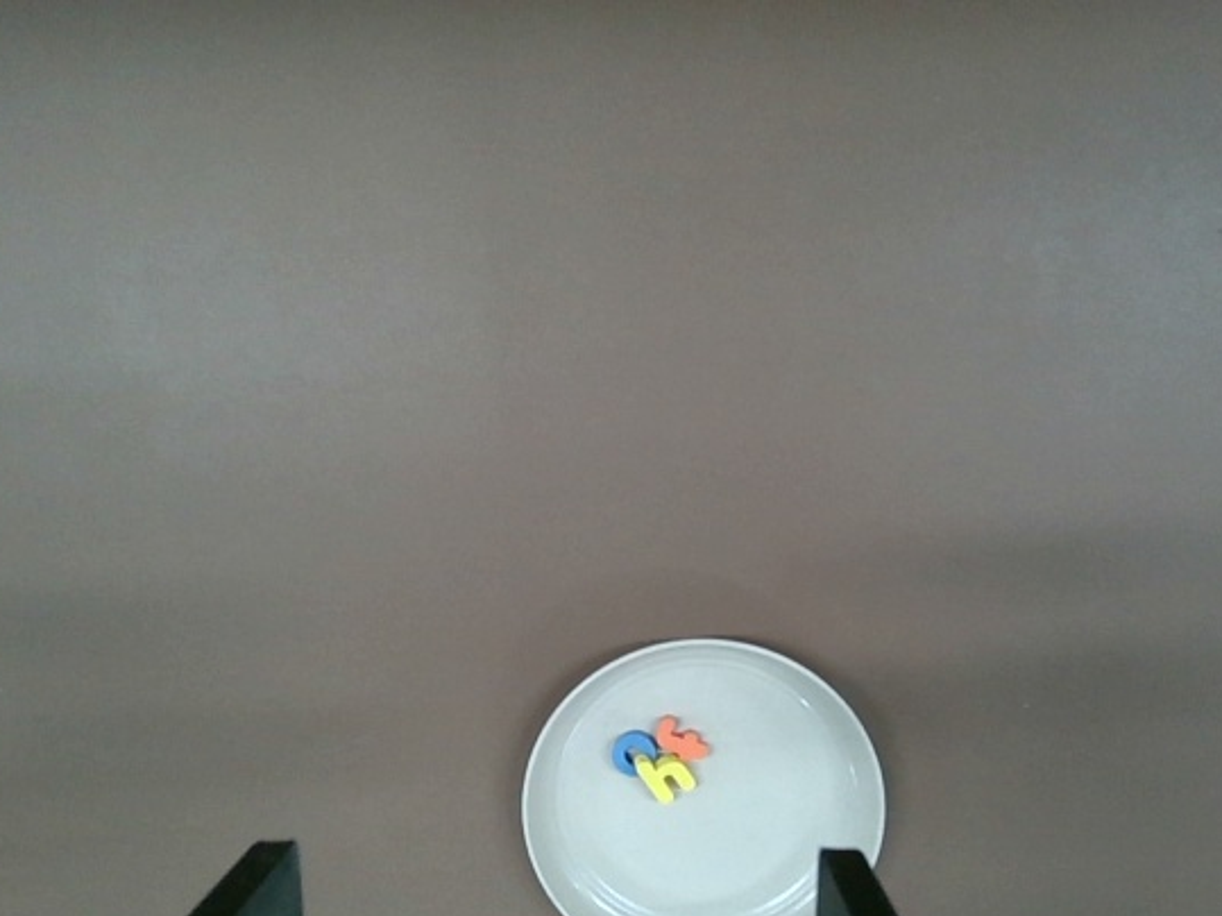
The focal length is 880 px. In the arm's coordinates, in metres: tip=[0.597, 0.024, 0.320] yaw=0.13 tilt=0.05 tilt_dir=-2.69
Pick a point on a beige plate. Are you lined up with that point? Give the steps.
Beige plate: pixel (803, 785)
Going straight down, the gripper lands at: (628, 578)
Error right in the picture ≈ 0.098 m
Error up in the picture ≈ -0.121 m
Picture right, in the arm's axes = (cos(yaw), sin(yaw)) = (cos(0.13), sin(0.13)) = (0.992, 0.130)
Picture up, in the arm's axes = (-sin(yaw), cos(yaw)) = (-0.130, 0.992)
Move = error right × picture right + error up × picture up = 0.098 × (0.992, 0.130) + (-0.121) × (-0.130, 0.992) = (0.113, -0.107) m
Goal = tip + move = (0.597, 0.024) + (0.113, -0.107) = (0.710, -0.083) m
Distance to move = √(0.113² + (-0.107)²) = 0.156 m
Lined up (within 0.02 m)? 0.156 ≥ 0.02, so no
